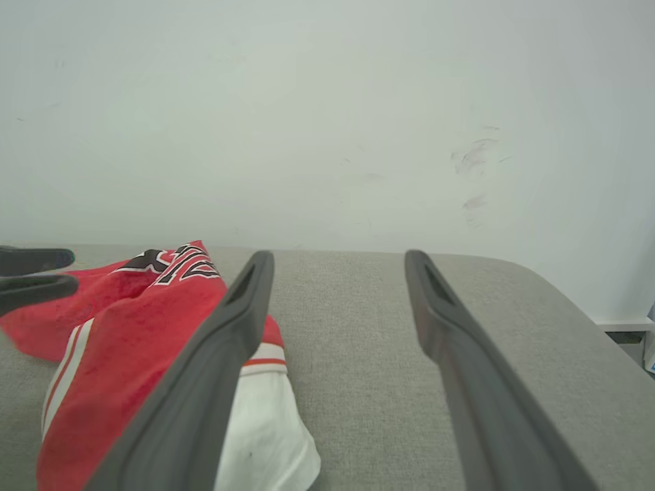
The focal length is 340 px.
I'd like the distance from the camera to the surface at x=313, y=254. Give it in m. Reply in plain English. Looking through the camera, the surface at x=313, y=254 is about 0.489m away.
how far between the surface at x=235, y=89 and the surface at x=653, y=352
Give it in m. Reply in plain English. Measured point to point, the surface at x=235, y=89 and the surface at x=653, y=352 are 1.065m apart.
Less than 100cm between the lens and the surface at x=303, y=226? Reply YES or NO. YES.
